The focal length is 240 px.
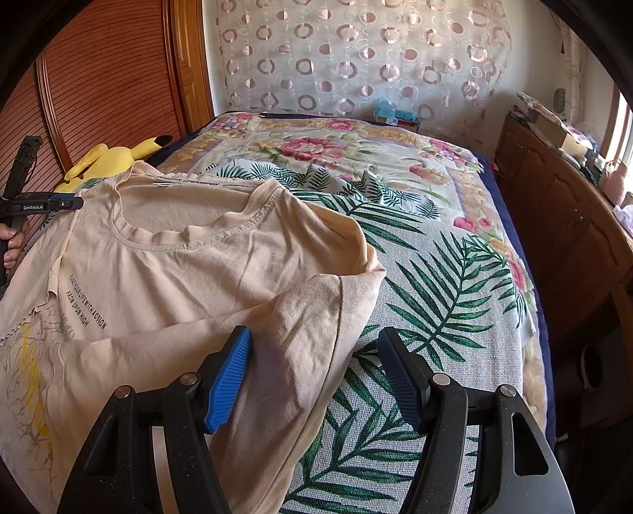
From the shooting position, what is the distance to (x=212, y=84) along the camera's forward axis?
1.585m

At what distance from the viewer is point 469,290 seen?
0.140 m

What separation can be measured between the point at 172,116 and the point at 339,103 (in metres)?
1.221

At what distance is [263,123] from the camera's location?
3.607 feet

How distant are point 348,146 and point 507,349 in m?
0.965

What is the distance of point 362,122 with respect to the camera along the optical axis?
1.086 metres

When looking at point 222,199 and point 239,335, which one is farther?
point 222,199

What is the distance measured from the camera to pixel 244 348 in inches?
4.01

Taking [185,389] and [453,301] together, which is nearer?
[185,389]

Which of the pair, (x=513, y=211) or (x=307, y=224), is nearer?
(x=307, y=224)

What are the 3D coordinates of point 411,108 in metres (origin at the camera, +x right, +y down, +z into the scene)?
(0.709, -1.193, 1.425)

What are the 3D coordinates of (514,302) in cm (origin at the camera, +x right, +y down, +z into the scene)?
(14.5, 2.4, 13.3)

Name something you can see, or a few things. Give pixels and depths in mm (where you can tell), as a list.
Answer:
- palm-leaf sheet (435, 285): 143 mm
- slatted wooden door (110, 91)

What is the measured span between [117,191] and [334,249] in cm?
27.2

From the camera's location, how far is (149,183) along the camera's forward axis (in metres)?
0.219

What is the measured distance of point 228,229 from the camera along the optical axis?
0.167 metres

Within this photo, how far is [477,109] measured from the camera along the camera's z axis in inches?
47.46

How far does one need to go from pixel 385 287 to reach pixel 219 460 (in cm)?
13.1
